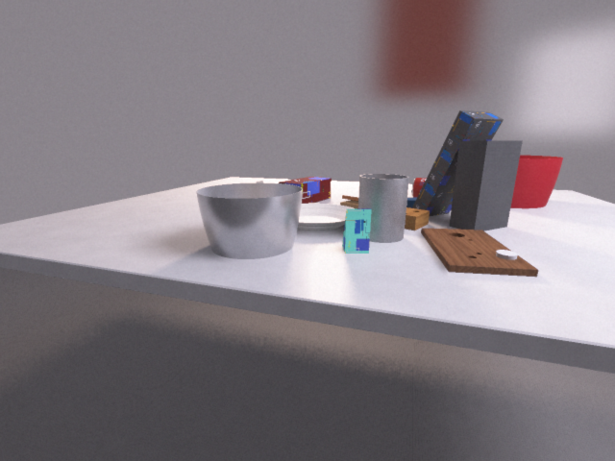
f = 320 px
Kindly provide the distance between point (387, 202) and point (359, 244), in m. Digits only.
0.100
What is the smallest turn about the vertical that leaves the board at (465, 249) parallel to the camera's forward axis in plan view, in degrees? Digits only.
8
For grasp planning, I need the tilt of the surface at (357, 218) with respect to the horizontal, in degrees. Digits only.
90
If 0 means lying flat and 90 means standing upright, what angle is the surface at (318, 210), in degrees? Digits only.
32
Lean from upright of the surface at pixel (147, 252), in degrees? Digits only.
90
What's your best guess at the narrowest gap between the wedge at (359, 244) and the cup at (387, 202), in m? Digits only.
0.029
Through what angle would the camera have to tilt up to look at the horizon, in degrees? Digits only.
16
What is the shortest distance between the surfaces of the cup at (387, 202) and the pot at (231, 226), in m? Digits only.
0.114
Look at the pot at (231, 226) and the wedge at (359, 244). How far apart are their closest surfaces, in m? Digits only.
0.079
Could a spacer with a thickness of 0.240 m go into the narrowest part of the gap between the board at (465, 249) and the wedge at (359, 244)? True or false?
false
